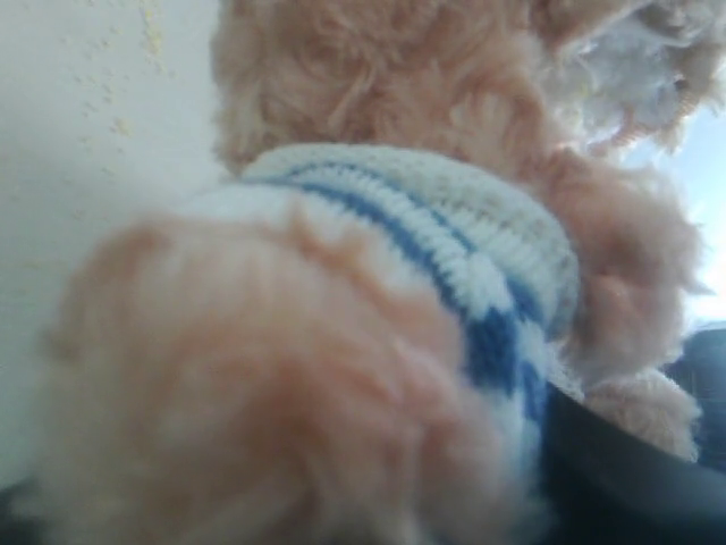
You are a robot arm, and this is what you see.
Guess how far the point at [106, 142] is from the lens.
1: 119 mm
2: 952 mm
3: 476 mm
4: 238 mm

4: 238 mm

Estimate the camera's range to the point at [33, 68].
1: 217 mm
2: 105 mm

1: 217 mm

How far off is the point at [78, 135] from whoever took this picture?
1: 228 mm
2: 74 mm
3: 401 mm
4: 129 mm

1: 228 mm

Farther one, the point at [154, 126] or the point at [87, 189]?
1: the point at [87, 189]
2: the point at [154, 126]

2: the point at [154, 126]

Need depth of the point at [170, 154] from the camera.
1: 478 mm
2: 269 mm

2: 269 mm

